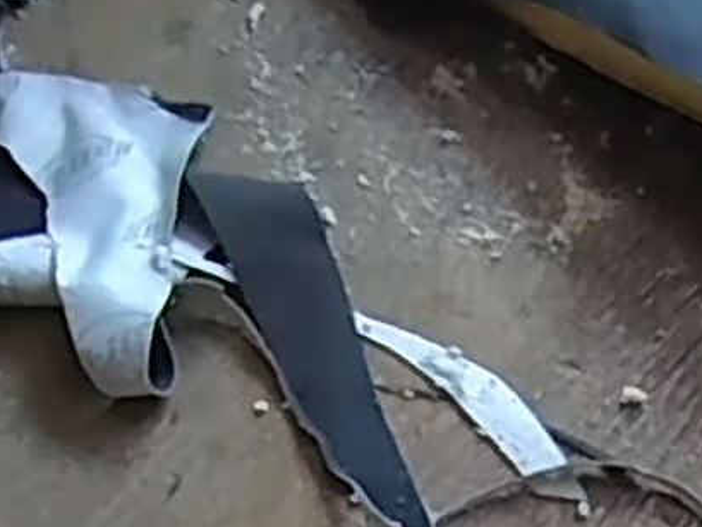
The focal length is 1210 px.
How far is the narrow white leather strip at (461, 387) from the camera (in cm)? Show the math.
Edges: (362, 313), (548, 475)
Actual size: about 11.4 cm
Size in pixels = sqrt((548 - 362)^2 + (475 - 313)^2) = 247 px
Distance from the camera = focal length * actual size / size in pixels = 1210 * 11.4 / 247 = 55.8 cm
